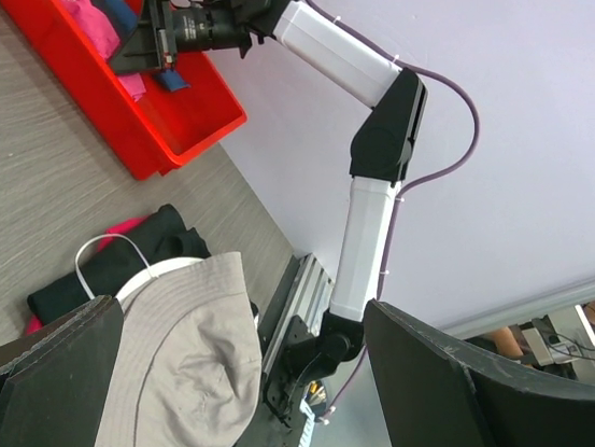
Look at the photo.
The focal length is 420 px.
Query: tcp to the grey cap along the approach axis, how far
Result: 9.0 cm
Query: left or right for the grey cap
Result: Left
